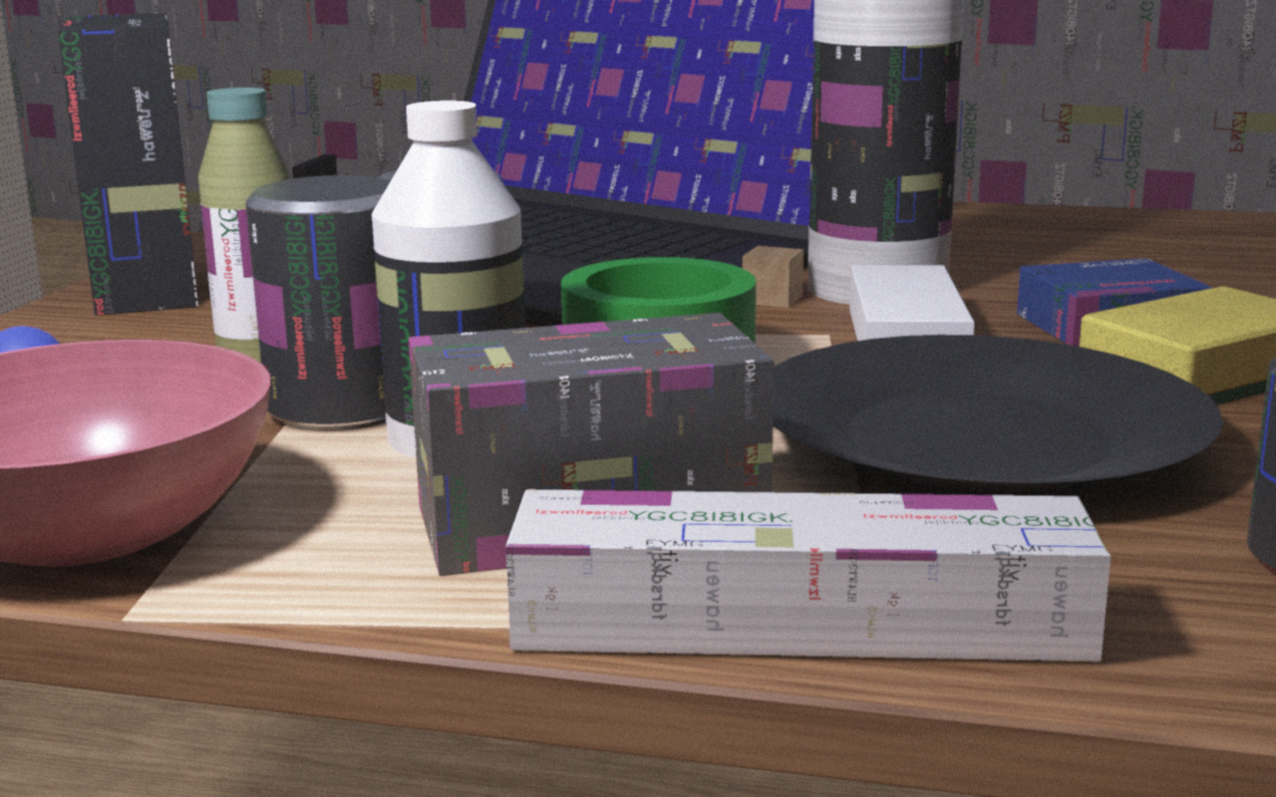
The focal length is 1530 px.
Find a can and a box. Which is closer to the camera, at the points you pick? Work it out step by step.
Can: pixel (318, 300), depth: about 70.0 cm
Box: pixel (129, 161), depth: about 90.7 cm
Comparison: 70.0 < 90.7
Closer to the camera: can
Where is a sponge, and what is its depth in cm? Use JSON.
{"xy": [1194, 339], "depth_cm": 73.9}
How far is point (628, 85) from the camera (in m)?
1.148
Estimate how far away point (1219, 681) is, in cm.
49.1
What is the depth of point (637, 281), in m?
0.835
